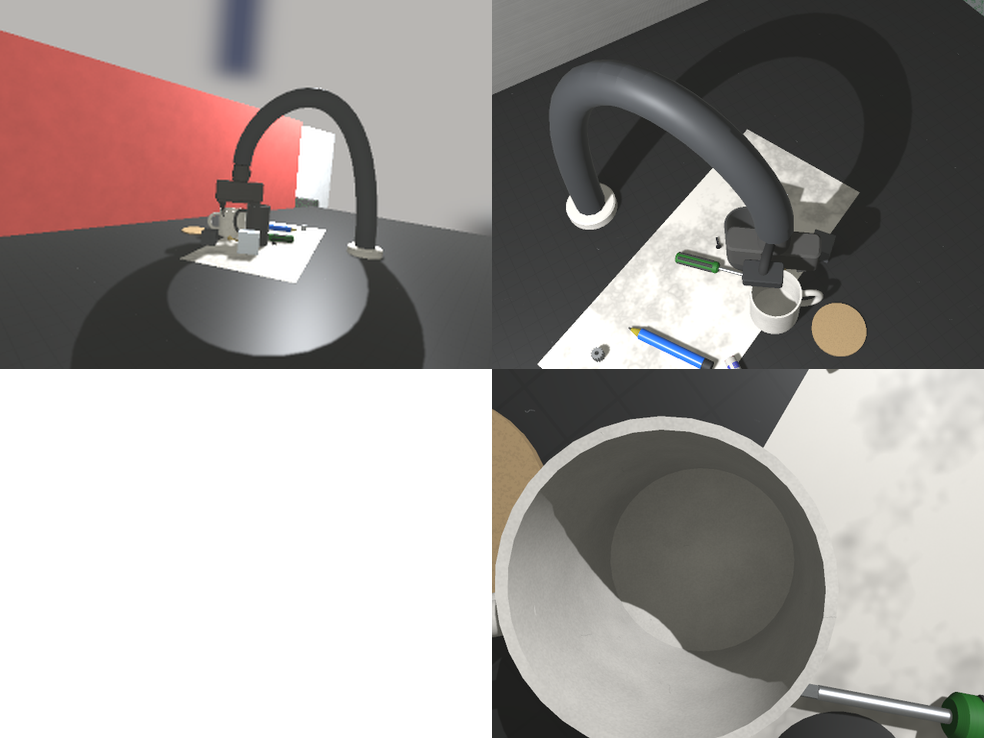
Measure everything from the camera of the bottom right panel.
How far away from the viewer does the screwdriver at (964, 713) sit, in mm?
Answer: 158 millimetres
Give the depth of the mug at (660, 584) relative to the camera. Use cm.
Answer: 17.2 centimetres
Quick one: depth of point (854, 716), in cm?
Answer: 17.5 centimetres
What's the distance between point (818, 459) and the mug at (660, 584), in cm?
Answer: 8.2 centimetres
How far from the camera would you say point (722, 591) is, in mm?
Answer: 171 millimetres
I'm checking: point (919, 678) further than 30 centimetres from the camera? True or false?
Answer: false
